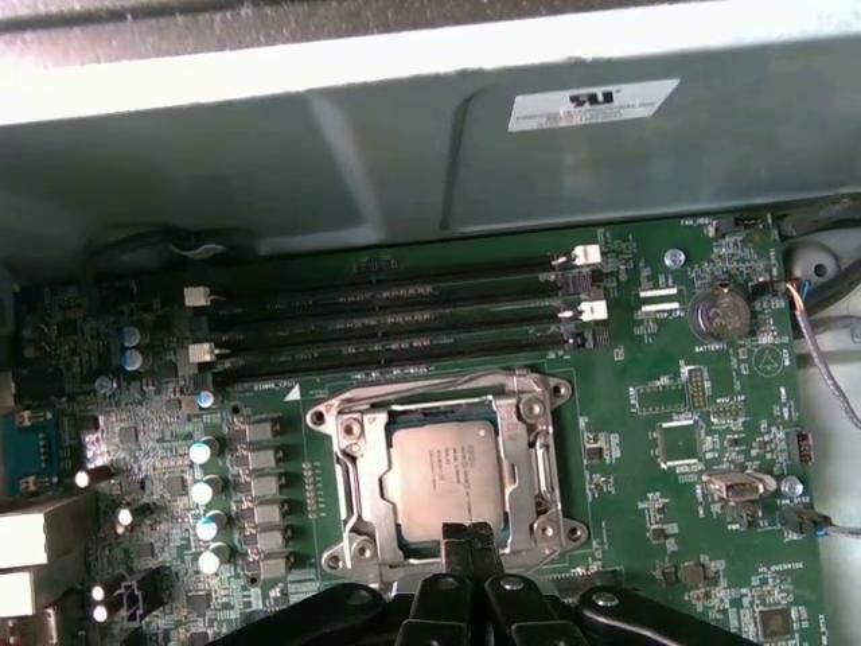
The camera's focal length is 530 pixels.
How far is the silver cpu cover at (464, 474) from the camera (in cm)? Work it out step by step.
Physical size ≈ 8.2 cm
Edges: (340, 488), (555, 464)
Apparent size = √((555 − 340)² + (488 − 464)²) = 216 px
Distance from the camera = focal length × physical size ÷ apparent size = 530 × 8.2 ÷ 216 = 20.1 cm
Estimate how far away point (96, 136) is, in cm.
10.2
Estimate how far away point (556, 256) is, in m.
0.21
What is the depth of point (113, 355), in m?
0.21
